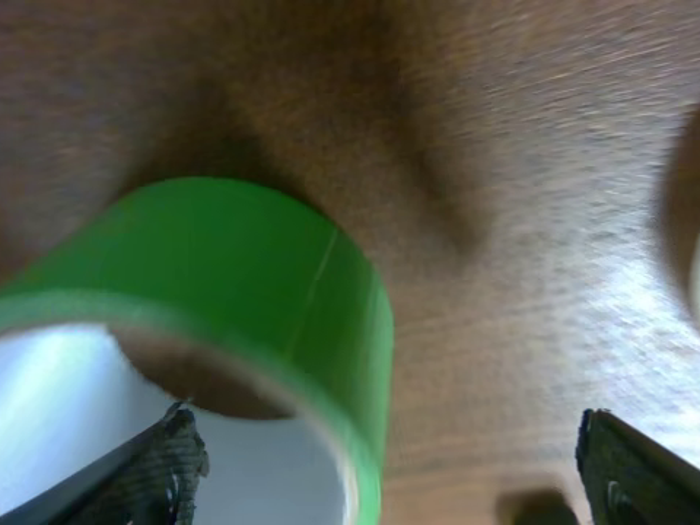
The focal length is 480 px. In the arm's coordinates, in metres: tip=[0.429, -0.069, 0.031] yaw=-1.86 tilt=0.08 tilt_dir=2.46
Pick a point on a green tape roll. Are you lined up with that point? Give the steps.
Green tape roll: at (209, 263)
Going straight down, the gripper lands at: (392, 434)
Gap right in the picture ~ -0.034 m
Gap up in the picture ~ 0.036 m
Picture right, in the arm's axes = (cos(yaw), sin(yaw)) = (cos(-1.86), sin(-1.86)) = (-0.285, -0.958)
Picture up, in the arm's axes = (-sin(yaw), cos(yaw)) = (0.958, -0.285)
Move = gap right * picture right + gap up * picture up = -0.034 * (-0.285, -0.958) + 0.036 * (0.958, -0.285) = (0.044, 0.022) m
Goal = tip + move = (0.429, -0.069) + (0.044, 0.022) = (0.473, -0.047) m
Length of the move = sqrt(0.044**2 + 0.022**2) = 0.049 m
Lined up (within 0.02 m)? 0.049 >= 0.02, so no
